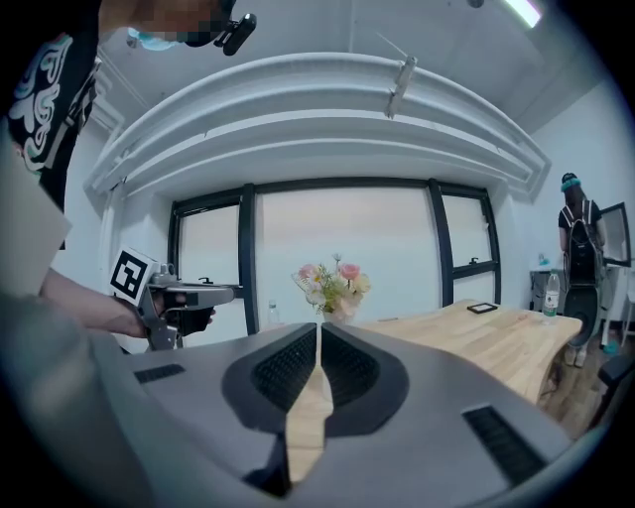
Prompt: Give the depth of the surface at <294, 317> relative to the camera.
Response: It's 1.152 m away.

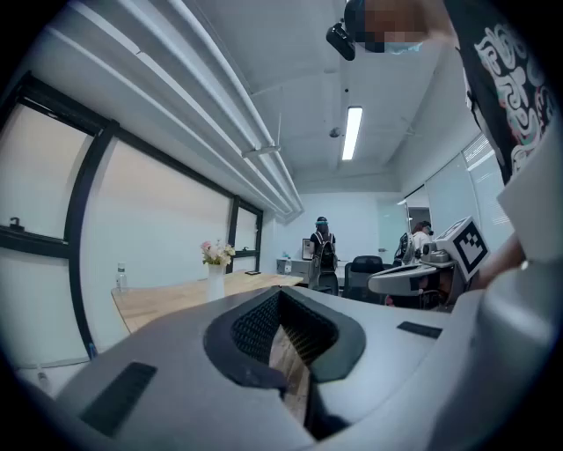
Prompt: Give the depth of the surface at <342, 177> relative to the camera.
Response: It's 3.572 m away.

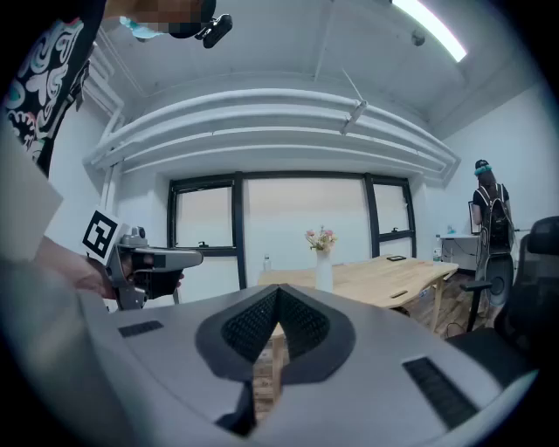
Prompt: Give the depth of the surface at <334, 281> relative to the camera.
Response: It's 0.793 m away.

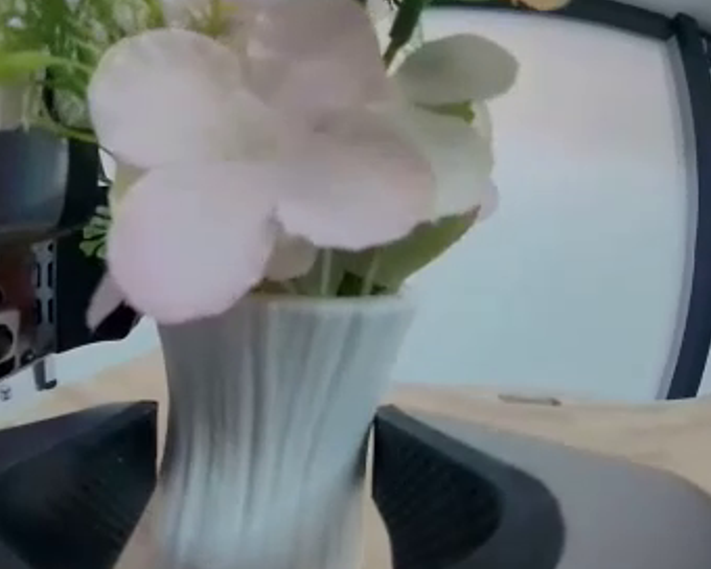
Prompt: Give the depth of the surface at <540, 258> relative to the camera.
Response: It's 0.901 m away.

